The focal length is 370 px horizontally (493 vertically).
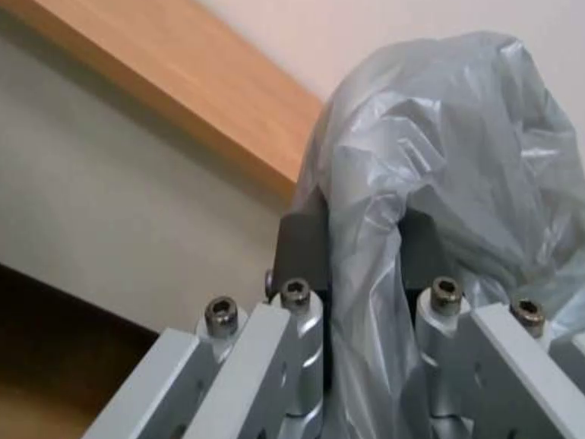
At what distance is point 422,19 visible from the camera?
57.1 centimetres

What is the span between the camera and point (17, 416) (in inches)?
17.39

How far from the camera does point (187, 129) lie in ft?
0.776

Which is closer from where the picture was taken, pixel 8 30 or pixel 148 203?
pixel 8 30

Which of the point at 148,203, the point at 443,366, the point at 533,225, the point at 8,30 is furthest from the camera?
the point at 148,203

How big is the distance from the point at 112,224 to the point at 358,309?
229 millimetres

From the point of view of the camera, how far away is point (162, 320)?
313 millimetres

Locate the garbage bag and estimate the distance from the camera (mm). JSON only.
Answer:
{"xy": [444, 156], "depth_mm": 116}

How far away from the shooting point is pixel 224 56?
1.281 feet

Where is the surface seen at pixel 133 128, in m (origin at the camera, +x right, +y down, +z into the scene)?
(-0.103, -0.045, 0.247)

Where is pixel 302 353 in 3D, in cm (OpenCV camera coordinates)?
(0.3, 2.5, 9.4)

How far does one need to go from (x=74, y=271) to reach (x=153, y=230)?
63 mm

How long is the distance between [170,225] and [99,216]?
48 mm

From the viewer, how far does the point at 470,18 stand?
0.584m

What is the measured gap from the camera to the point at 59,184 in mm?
258

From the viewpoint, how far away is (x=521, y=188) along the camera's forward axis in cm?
12.7

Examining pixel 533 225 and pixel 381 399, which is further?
pixel 533 225
